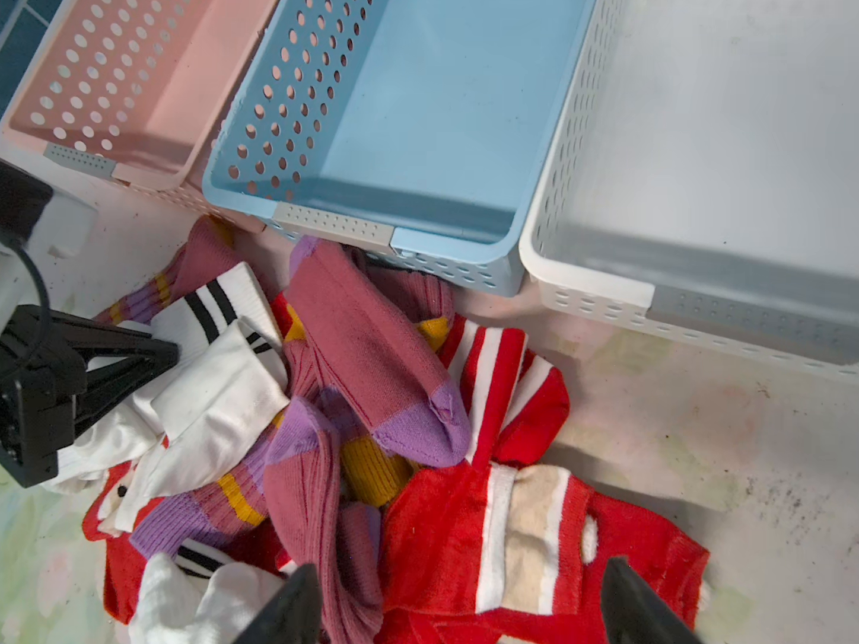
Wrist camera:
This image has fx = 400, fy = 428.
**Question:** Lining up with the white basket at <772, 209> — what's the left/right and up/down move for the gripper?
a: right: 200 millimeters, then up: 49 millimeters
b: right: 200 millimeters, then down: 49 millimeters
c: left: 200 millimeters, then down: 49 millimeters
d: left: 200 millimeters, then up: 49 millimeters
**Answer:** a

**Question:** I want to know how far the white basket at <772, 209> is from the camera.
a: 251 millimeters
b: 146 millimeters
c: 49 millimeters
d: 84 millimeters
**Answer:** a

